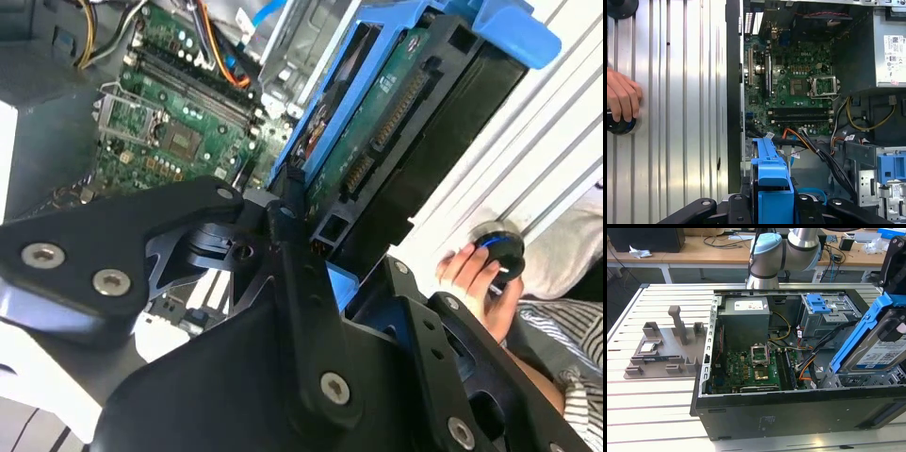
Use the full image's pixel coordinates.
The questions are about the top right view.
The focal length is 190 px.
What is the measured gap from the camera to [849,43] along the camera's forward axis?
0.397 metres

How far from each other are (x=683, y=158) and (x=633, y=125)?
0.133 m

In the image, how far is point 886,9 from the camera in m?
0.324

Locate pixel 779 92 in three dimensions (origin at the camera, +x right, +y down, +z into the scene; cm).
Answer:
(5.7, -5.4, 45.0)

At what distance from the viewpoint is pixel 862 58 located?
14.04 inches

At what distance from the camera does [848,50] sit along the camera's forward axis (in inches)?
15.81

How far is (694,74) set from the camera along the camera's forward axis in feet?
1.479

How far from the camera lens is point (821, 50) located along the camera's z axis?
1.517 feet

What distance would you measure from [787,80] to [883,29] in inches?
8.19

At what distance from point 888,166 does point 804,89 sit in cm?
23.2

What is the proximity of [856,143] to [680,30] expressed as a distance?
477mm

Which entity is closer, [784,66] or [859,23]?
[859,23]

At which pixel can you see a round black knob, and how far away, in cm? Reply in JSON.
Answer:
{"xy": [621, 126], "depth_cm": 39.1}

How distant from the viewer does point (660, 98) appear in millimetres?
441

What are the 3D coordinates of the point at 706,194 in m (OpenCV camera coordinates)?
(-0.119, 0.191, 0.441)

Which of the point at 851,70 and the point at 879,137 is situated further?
the point at 879,137

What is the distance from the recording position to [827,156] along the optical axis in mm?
389

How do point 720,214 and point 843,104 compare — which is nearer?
point 720,214
